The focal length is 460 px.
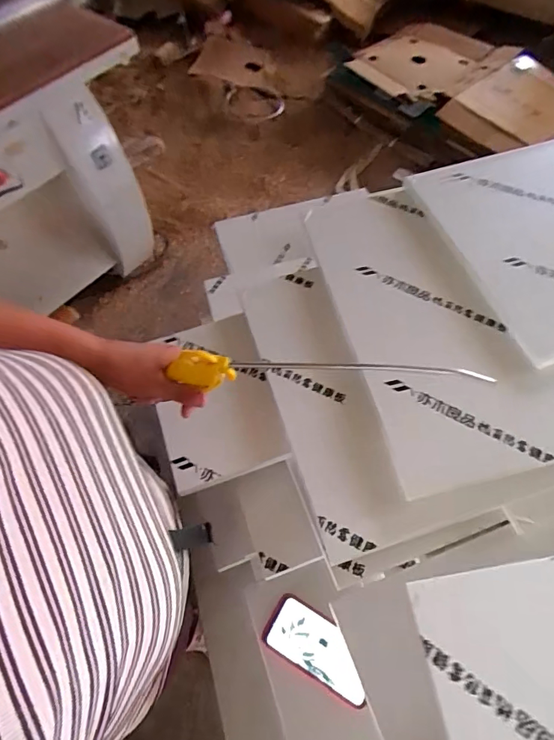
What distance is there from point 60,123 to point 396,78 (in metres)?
1.685

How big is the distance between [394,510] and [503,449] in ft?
0.518

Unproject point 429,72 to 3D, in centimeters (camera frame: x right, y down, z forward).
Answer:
(70.6, -137.7, 212.5)

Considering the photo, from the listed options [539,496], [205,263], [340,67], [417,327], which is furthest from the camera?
[340,67]

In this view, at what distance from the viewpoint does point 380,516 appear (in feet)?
1.839

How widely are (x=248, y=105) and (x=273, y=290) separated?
84.94 inches

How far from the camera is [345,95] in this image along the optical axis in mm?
2227

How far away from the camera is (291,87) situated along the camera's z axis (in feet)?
7.884

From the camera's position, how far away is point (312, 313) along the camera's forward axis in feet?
2.408

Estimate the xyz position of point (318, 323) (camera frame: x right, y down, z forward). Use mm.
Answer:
(66, -73, 730)

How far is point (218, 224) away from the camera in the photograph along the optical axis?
1414 millimetres

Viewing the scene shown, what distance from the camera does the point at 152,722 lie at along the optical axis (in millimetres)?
1139

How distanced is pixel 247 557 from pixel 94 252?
1.321 meters

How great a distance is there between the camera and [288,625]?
0.677m

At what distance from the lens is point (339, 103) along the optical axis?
7.489ft

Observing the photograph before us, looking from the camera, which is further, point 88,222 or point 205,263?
point 205,263

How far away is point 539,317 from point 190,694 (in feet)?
3.943

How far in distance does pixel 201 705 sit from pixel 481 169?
1.368 m

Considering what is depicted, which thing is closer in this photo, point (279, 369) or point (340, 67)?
point (279, 369)

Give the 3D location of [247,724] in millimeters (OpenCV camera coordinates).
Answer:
(-53, 635, 824)

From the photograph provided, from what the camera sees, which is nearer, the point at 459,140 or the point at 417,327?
the point at 417,327

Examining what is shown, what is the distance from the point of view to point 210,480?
60.1cm

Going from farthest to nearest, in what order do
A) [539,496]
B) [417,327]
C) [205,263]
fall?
[205,263]
[417,327]
[539,496]
